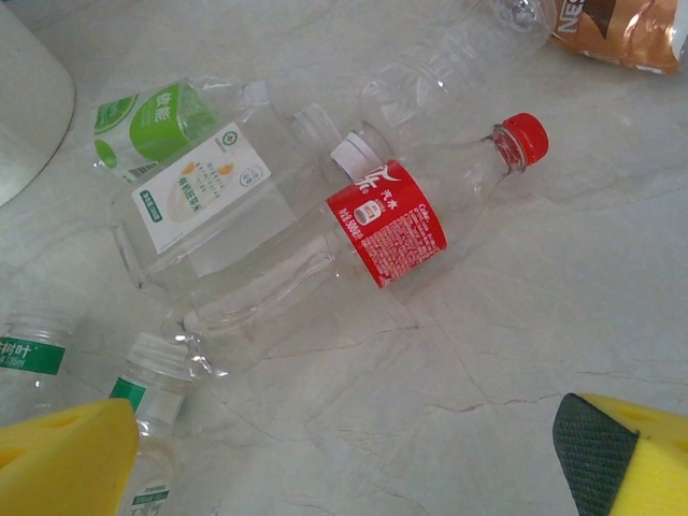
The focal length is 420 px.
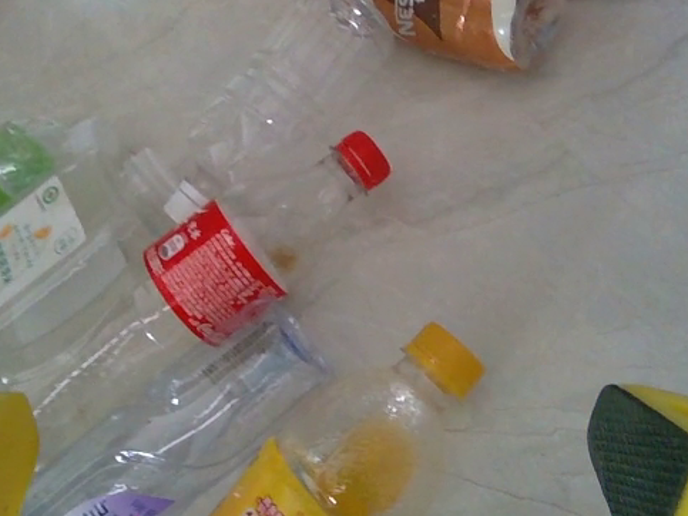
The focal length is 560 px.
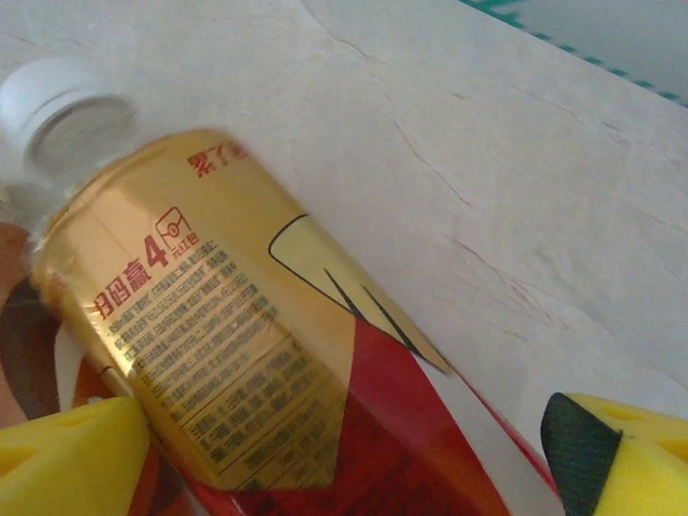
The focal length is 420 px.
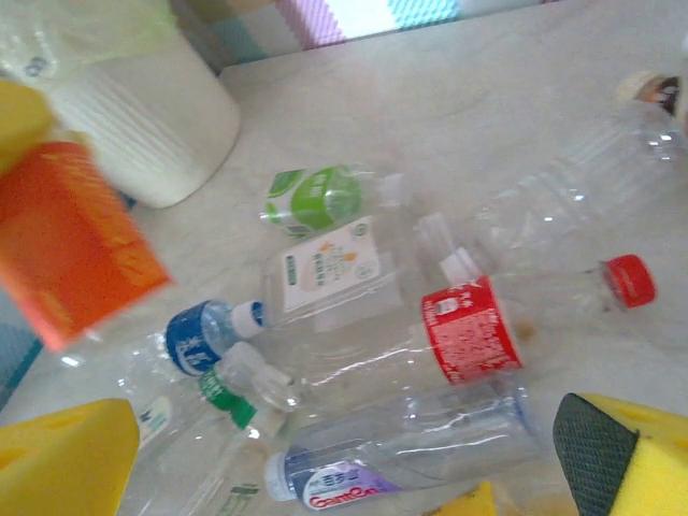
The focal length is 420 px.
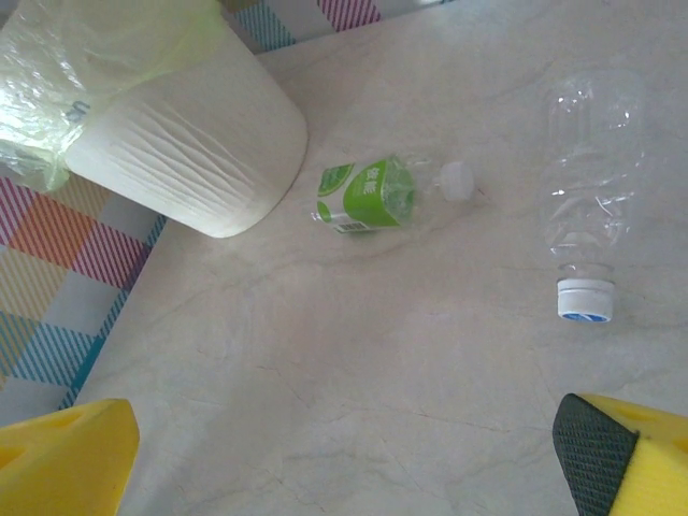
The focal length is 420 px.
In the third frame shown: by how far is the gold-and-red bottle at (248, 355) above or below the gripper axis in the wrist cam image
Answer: 18 mm up
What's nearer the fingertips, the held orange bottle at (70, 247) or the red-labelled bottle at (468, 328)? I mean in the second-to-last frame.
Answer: the held orange bottle
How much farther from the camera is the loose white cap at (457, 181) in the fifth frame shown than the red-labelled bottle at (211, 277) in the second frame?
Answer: 75 mm
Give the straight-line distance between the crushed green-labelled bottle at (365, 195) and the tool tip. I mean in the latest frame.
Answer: around 293 mm
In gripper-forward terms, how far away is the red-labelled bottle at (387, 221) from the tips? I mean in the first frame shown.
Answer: around 139 mm
